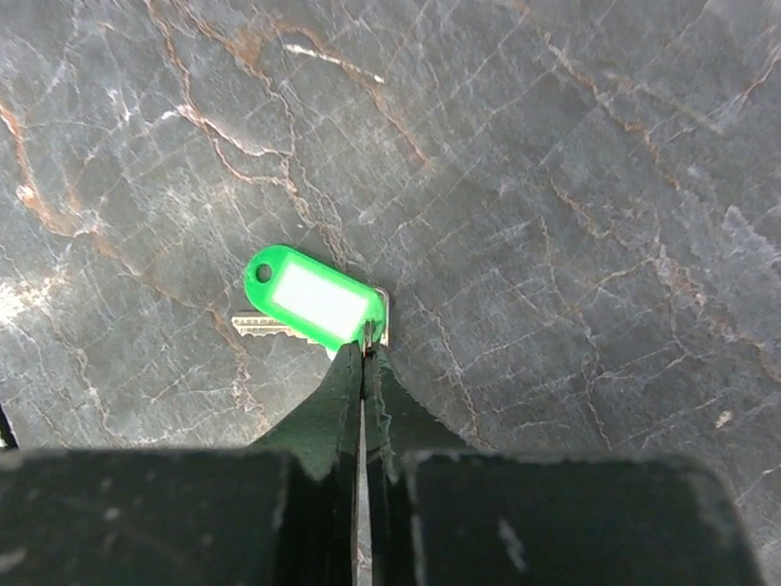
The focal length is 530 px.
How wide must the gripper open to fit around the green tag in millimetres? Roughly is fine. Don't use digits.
Twenty-two millimetres
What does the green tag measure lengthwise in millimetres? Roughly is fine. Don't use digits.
Forty-seven millimetres
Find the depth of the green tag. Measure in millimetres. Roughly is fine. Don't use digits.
One hundred sixty-one millimetres
